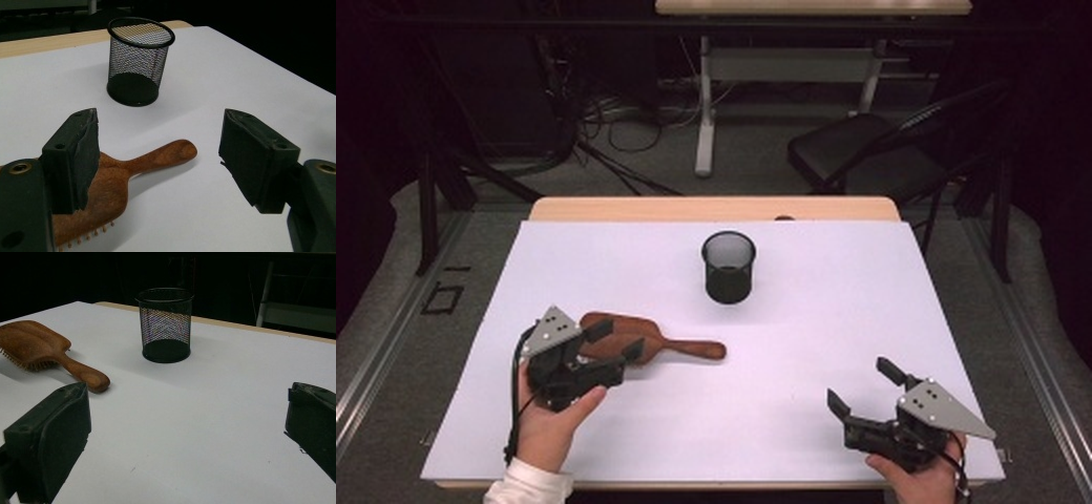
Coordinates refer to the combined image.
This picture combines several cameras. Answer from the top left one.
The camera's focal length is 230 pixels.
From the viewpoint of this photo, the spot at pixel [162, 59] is 30.3 centimeters away.
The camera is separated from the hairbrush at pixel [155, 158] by 24.6 centimeters.
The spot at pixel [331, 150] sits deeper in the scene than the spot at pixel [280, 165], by 29.2 centimeters.
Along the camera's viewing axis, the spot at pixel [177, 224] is 22.6 centimeters out.
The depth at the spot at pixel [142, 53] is 27.9 centimeters.
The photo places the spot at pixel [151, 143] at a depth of 29.3 centimeters.
